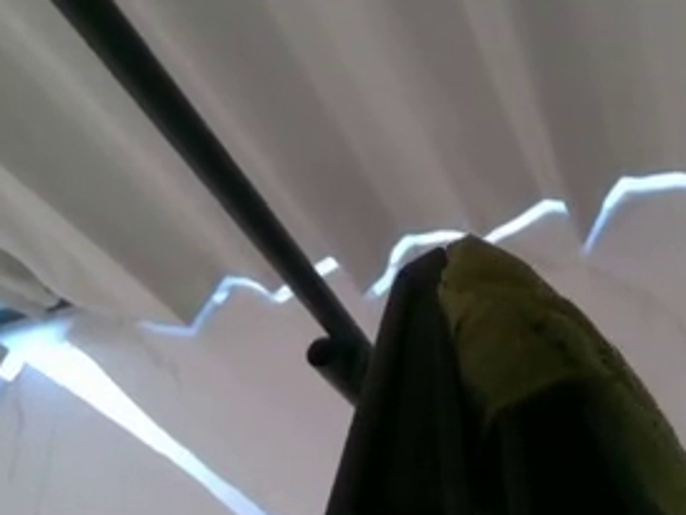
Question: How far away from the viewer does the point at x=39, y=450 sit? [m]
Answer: Depth: 1.68 meters.

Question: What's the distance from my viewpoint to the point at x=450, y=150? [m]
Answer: The depth is 1.35 meters.

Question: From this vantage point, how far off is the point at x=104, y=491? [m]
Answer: 1.56 meters.

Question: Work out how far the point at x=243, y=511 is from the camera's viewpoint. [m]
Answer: Approximately 1.42 meters.

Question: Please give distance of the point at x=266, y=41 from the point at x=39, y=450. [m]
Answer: ~1.00 meters

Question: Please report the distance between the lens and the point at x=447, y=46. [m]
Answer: It's roughly 1.19 meters from the lens.

